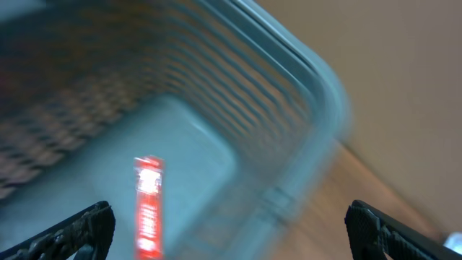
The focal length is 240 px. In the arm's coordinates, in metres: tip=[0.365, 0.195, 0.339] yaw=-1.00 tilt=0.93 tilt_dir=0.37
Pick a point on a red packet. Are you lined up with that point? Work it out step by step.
Red packet: pixel (148, 165)
Going straight down, the gripper lands at: (179, 234)
Offset right in the image ≈ -0.064 m
Offset up in the image ≈ 0.110 m
Image right, in the arm's axes = (cos(yaw), sin(yaw)) = (cos(-1.00), sin(-1.00)) = (0.540, -0.841)
Image up, in the arm's axes = (-sin(yaw), cos(yaw)) = (0.841, 0.540)
Move = offset right × image right + offset up × image up = -0.064 × (0.540, -0.841) + 0.110 × (0.841, 0.540) = (0.058, 0.113) m
New position = tip + move = (0.365, 0.195) + (0.058, 0.113) = (0.423, 0.308) m
Distance to move = √(0.058² + 0.113²) = 0.127 m
Lined up (within 0.02 m)? 0.127 ≥ 0.02, so no
